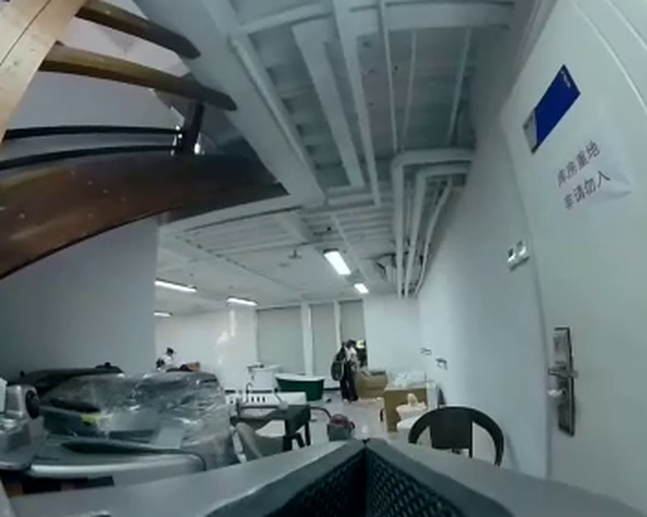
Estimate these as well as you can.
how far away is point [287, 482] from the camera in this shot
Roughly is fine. 6 centimetres
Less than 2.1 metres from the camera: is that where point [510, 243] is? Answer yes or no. yes
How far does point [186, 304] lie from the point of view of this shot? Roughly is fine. 498 centimetres
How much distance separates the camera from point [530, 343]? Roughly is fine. 97 centimetres
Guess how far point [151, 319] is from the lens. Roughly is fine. 237 centimetres
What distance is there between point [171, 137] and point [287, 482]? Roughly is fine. 383 centimetres
